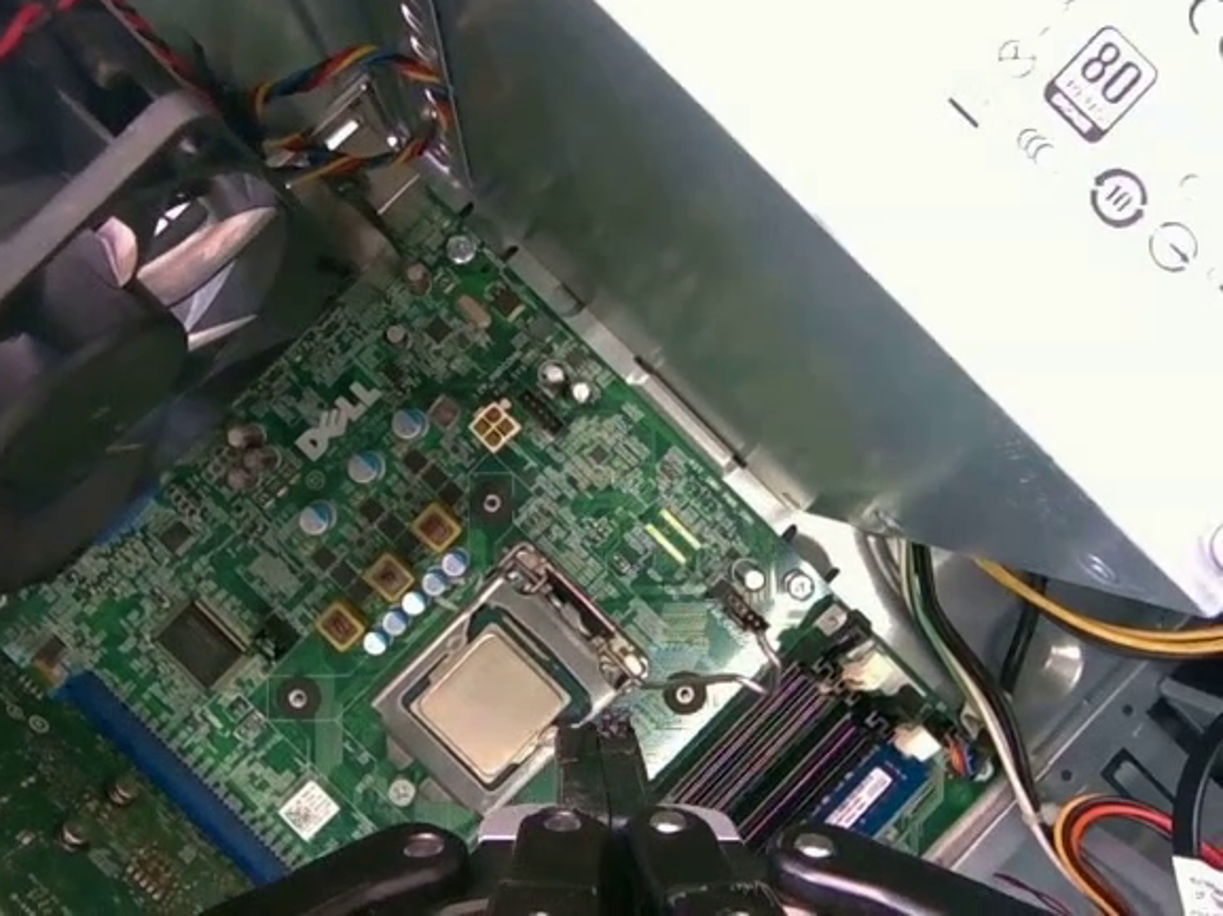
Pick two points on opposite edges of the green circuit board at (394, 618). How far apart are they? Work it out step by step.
True size ≈ 15.9 cm
Edge pixels: (211, 787), (637, 396)
Apparent size = √((637 − 211)² + (787 − 396)²) = 578 px
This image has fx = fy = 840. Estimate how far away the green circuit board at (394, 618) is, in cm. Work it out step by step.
Depth = focal length × true size / apparent size = 840 × 15.9 / 578 = 23.1 cm
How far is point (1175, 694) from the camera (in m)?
0.237
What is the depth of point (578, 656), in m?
0.225
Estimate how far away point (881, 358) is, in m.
0.108
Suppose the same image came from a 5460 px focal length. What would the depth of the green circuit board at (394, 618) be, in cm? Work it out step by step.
Depth = focal length × true size / apparent size = 5460 × 15.9 / 578 = 150.2 cm
